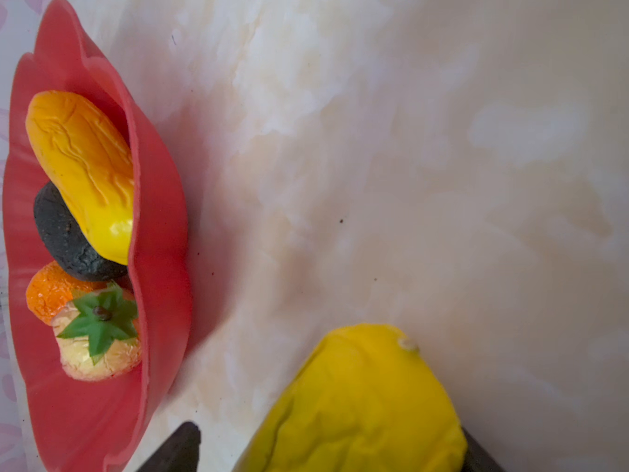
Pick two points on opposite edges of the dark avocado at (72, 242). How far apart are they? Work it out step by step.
Real size ~ 6.6 cm
Edges: (35, 200), (105, 280)
Size in the image = sqrt((105 - 35)**2 + (280 - 200)**2) = 106 px
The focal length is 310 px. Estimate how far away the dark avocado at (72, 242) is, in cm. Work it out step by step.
Depth = focal length * real size / size in the image = 310 * 6.6 / 106 = 19.3 cm
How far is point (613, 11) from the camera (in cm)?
7.1
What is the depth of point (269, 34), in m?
0.14
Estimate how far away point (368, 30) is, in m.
0.11
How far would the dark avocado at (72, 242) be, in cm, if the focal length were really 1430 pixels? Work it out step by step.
Depth = focal length * real size / size in the image = 1430 * 6.6 / 106 = 89.0 cm
